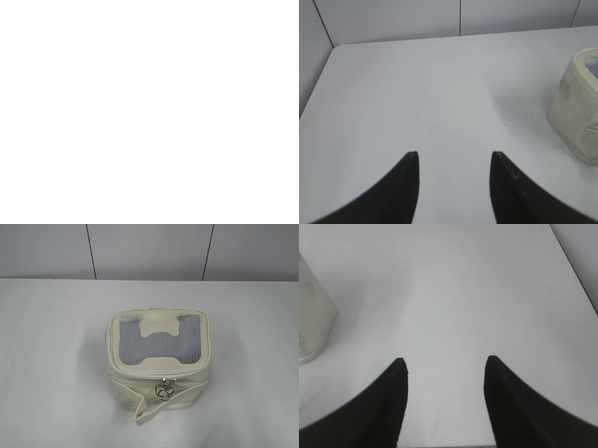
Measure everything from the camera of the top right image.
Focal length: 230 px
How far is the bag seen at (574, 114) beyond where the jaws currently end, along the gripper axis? Approx. 24.2 centimetres
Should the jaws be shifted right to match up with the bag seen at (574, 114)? Yes
